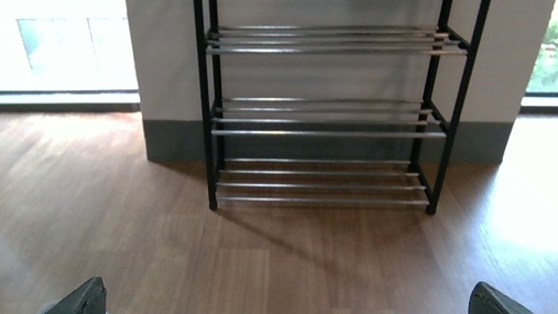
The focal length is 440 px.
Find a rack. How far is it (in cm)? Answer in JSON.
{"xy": [238, 179], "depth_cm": 111.3}
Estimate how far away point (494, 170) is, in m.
1.140
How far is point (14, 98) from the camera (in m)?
1.508
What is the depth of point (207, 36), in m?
0.957
